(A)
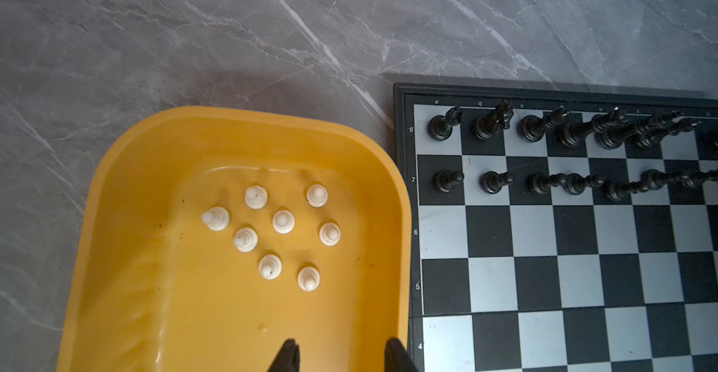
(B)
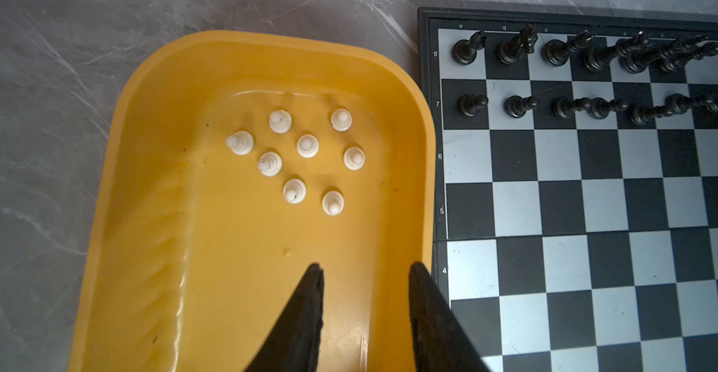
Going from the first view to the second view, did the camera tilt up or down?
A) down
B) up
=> A
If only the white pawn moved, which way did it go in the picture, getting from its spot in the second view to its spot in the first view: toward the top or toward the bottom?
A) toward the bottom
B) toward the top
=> A
